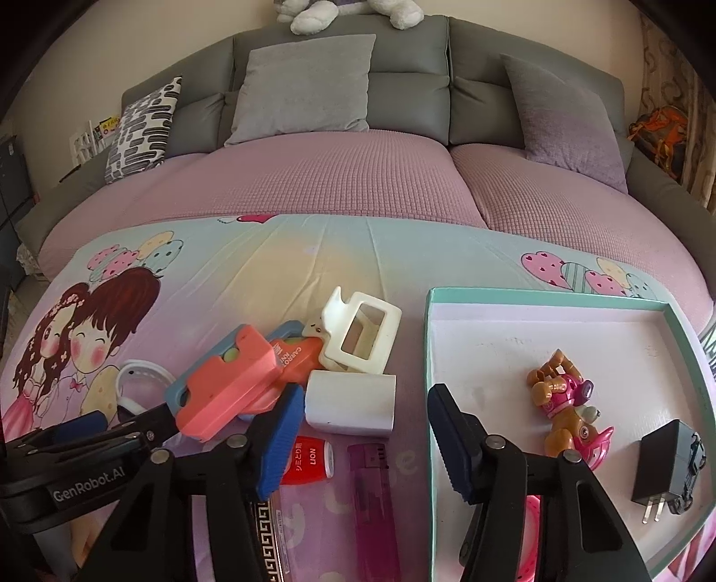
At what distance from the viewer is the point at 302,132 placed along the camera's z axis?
591 mm

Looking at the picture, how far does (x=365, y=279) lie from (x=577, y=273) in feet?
0.76

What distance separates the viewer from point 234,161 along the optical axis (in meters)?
0.48

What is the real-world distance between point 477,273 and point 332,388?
0.559 feet

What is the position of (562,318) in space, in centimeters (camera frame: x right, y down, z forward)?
(16.4, 0.2, 18.4)

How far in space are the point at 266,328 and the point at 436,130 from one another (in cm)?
80.4

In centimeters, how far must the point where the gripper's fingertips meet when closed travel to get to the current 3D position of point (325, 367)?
3.6

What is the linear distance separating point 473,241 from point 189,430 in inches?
11.28

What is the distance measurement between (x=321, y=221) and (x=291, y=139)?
43.7 cm

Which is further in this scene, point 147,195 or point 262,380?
point 147,195

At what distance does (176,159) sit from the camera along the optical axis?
705 mm

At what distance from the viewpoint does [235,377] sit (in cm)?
12.8

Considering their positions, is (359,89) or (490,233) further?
(359,89)

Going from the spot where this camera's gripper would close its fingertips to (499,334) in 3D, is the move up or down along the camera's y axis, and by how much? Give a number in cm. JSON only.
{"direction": "up", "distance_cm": 2.3}

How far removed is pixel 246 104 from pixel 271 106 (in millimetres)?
90

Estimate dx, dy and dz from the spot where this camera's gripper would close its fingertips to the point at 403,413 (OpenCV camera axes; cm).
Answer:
(2.3, 2.1, 2.5)

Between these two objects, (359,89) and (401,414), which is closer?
(401,414)

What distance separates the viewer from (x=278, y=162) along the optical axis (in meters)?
0.44

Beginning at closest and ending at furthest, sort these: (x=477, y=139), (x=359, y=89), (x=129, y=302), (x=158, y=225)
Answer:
1. (x=129, y=302)
2. (x=158, y=225)
3. (x=359, y=89)
4. (x=477, y=139)

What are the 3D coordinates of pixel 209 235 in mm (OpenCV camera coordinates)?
(-183, -97, 281)

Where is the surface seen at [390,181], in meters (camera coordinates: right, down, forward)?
(0.042, -0.202, 0.377)

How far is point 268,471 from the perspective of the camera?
0.222 ft

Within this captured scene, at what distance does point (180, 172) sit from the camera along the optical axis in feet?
1.68

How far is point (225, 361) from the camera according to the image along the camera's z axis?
13.4 centimetres

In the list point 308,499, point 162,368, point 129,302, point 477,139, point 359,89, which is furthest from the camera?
point 477,139

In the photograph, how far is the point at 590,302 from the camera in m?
0.17

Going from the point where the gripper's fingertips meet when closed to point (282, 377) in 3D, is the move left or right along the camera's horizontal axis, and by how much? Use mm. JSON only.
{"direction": "left", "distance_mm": 47}
